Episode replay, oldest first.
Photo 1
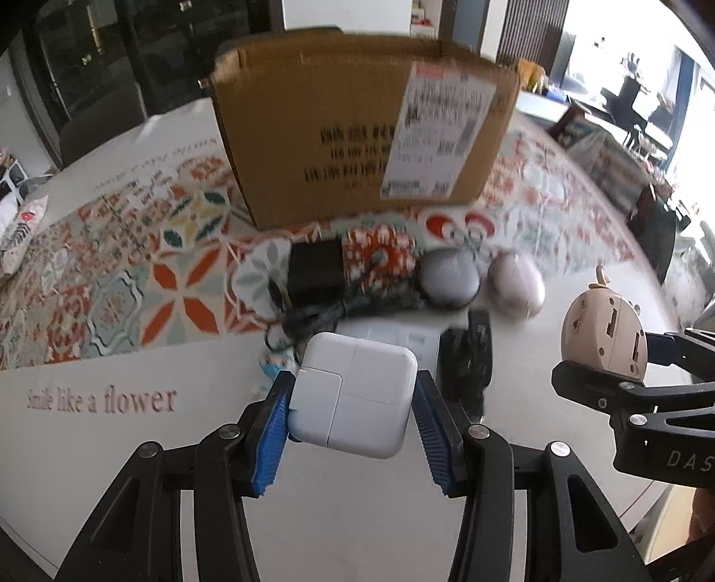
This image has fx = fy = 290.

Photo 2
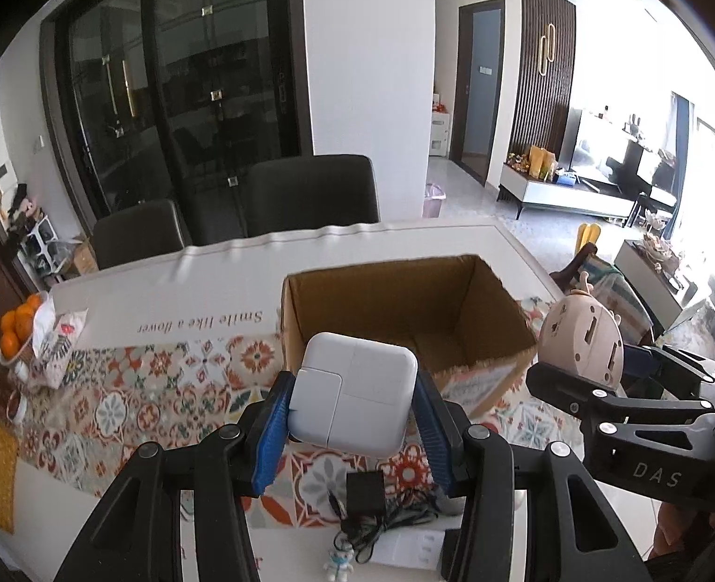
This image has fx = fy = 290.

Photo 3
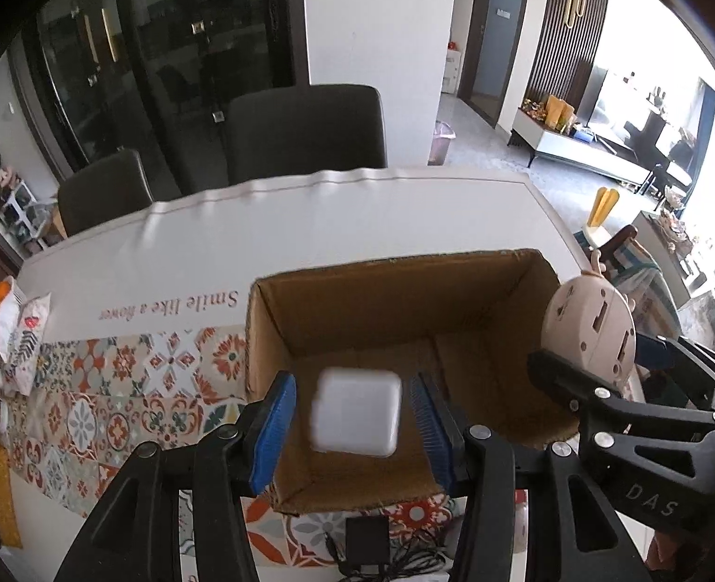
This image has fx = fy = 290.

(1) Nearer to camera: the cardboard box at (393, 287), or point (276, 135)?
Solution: the cardboard box at (393, 287)
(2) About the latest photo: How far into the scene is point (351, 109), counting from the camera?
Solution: ~56.4 cm
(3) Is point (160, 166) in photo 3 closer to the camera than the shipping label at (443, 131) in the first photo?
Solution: nope
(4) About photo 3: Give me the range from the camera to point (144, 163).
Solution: ~121.1 cm
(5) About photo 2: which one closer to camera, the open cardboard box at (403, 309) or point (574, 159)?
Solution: the open cardboard box at (403, 309)
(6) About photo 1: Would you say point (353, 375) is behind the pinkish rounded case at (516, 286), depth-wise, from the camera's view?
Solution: nope
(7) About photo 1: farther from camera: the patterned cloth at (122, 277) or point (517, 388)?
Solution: the patterned cloth at (122, 277)
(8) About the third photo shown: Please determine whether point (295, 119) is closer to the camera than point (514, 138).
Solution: yep
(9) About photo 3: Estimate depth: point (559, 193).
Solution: ~176.0 cm
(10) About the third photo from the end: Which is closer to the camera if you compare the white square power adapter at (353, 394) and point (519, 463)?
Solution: point (519, 463)
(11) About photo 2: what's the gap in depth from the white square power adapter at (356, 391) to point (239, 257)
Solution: ~49.4 cm
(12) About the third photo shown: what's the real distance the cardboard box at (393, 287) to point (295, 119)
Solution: ~55.3 cm
